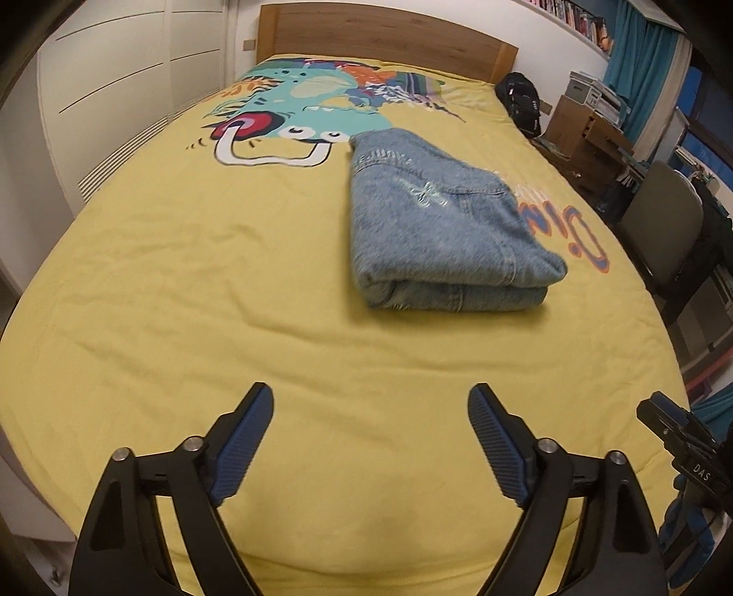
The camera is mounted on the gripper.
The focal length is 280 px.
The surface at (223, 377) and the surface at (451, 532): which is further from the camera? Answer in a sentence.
The surface at (223, 377) is farther.
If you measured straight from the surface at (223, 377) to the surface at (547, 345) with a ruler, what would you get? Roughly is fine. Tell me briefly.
Estimated: 14 inches.
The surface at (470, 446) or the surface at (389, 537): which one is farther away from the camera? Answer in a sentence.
The surface at (470, 446) is deeper.
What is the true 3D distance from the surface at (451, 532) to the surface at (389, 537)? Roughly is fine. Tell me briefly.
About 2 inches apart.
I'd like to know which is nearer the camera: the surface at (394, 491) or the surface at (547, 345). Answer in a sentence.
The surface at (394, 491) is nearer the lens.
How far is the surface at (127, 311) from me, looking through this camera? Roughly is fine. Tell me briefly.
Roughly 9 inches.
